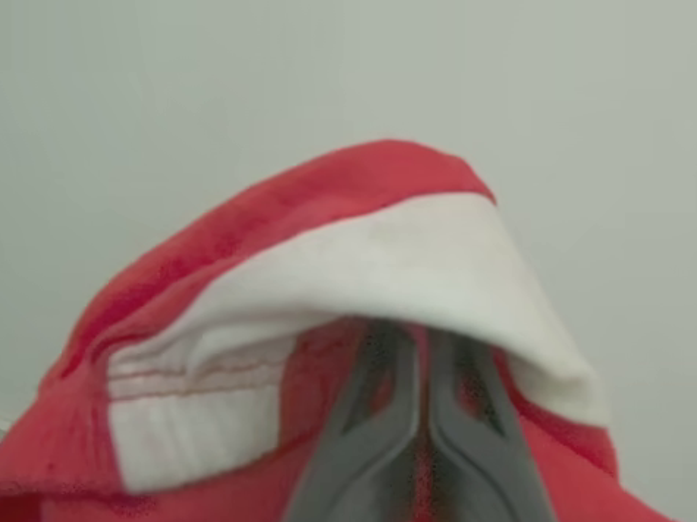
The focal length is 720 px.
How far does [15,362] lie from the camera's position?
0.89 meters

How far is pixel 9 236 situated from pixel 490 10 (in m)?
0.58

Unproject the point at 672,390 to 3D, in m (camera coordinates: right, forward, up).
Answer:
(0.295, 0.624, -0.119)

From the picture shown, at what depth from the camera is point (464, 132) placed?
0.64 meters

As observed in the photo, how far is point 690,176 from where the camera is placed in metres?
0.58

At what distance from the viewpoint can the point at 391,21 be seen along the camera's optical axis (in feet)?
2.12

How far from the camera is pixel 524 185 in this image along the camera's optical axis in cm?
63.3

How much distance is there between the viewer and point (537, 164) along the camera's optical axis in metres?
0.63

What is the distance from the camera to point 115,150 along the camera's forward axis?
77.6 cm

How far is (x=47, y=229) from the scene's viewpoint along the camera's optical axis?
82.9cm

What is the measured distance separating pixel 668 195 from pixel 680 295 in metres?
0.09

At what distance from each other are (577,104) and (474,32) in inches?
4.29

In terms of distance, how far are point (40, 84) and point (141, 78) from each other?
12.2 cm

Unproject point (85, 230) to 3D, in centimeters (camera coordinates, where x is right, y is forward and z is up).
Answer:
(-28.2, 81.3, 3.2)

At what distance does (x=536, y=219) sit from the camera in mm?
636

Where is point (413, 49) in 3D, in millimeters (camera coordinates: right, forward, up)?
(57, 644, 189)
